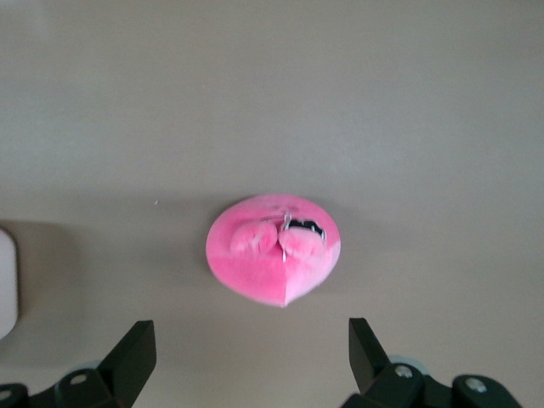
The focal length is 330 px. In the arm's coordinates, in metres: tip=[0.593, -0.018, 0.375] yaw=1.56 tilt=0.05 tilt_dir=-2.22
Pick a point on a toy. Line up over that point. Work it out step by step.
Toy: pixel (273, 246)
Where the gripper would land: (270, 240)
Gap right in the image ≈ 0.003 m
Gap up in the image ≈ -0.009 m
Image right, in the arm's axes = (cos(yaw), sin(yaw)) = (cos(1.56), sin(1.56)) = (0.011, 1.000)
Image up, in the arm's axes = (-sin(yaw), cos(yaw)) = (-1.000, 0.011)
Move = gap right × image right + gap up × image up = 0.003 × (0.011, 1.000) + (-0.009) × (-1.000, 0.011) = (0.009, 0.003) m
Target = tip + move = (0.593, -0.018) + (0.009, 0.003) = (0.602, -0.015) m
Distance to move = √(0.009² + 0.003²) = 0.009 m
Lined up to begin with (within 0.02 m)? 0.009 < 0.02, so yes
